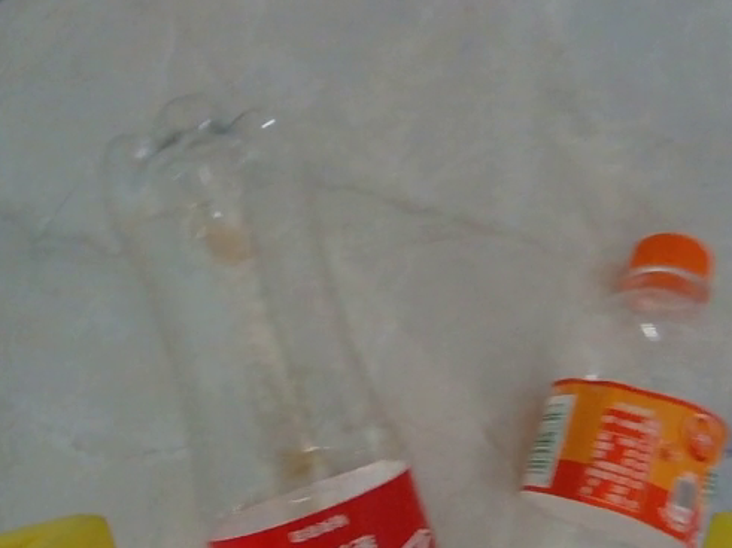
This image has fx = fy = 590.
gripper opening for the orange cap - 3.0 centimetres
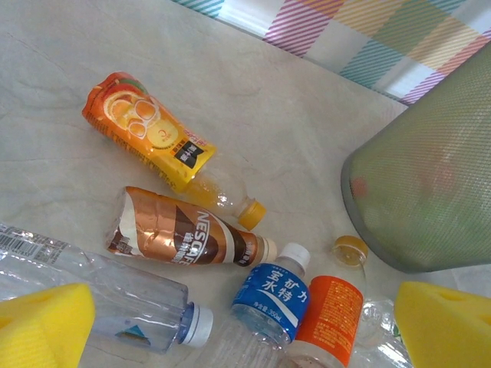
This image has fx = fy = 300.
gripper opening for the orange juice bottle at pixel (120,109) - 5.3 centimetres
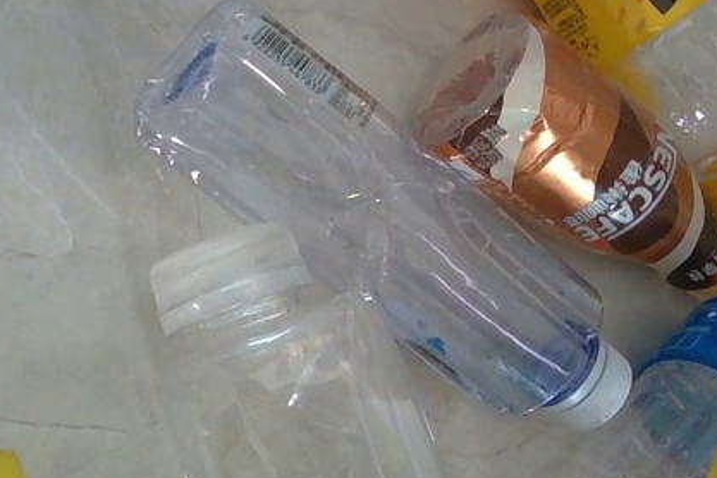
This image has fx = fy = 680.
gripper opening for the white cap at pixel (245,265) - 1.7 centimetres
